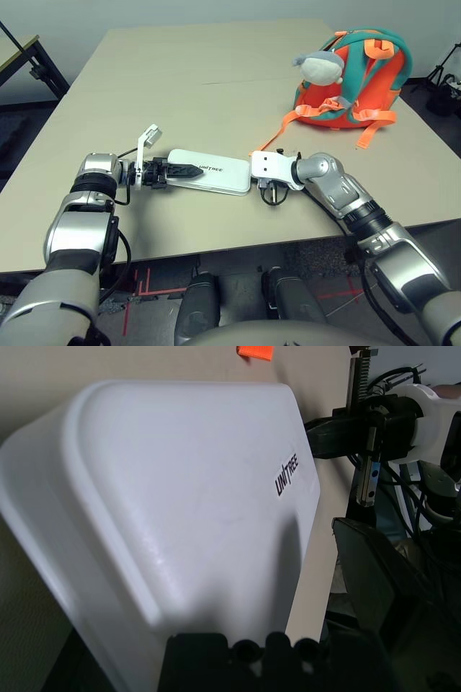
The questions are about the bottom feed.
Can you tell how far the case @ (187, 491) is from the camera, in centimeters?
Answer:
7.1 centimeters
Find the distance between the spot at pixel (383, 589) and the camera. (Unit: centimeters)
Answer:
8.1 centimeters
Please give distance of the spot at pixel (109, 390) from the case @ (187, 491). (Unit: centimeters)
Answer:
2.8 centimeters
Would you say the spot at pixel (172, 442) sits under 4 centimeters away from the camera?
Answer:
nope
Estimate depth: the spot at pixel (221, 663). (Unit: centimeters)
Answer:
5.8 centimeters
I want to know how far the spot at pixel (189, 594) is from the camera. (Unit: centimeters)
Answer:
6.6 centimeters
